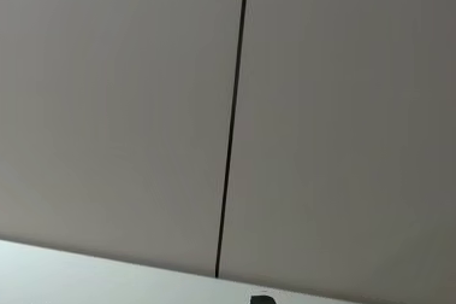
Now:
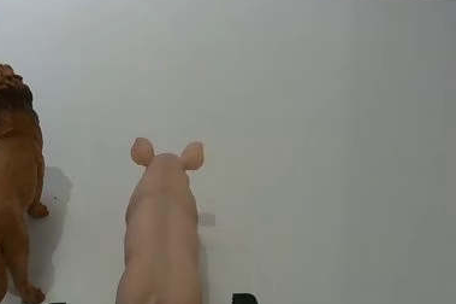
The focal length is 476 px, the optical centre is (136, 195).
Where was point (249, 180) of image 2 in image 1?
out of view
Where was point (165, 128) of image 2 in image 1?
out of view
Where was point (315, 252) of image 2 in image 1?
out of view
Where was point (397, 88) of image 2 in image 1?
out of view
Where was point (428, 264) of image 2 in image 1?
out of view
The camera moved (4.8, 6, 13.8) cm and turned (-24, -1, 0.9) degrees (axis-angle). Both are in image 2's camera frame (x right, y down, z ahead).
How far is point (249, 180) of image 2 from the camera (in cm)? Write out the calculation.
Same point in image 1: out of view, so can't triangulate
Depth by eye ≈ 25.8 cm
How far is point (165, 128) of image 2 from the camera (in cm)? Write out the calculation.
Same point in image 1: out of view, so can't triangulate
Depth by eye ≈ 28.6 cm
